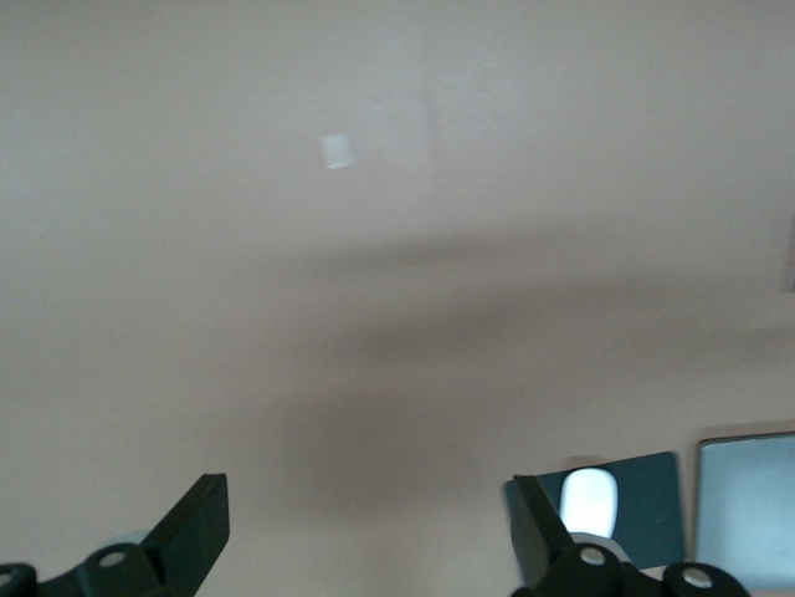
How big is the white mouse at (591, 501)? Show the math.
Physical size: about 6.6 cm
Edges: (562, 498), (617, 504)
Size in the image = sqrt((617 - 562)^2 + (504 - 498)^2) = 55 px
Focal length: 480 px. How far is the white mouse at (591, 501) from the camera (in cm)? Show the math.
Distance = focal length * physical size / size in the image = 480 * 6.6 / 55 = 57.6 cm
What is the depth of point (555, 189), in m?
0.477
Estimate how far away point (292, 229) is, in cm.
49.7
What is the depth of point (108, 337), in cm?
53.6
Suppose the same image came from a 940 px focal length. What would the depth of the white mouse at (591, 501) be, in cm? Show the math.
Distance = focal length * physical size / size in the image = 940 * 6.6 / 55 = 112.8 cm
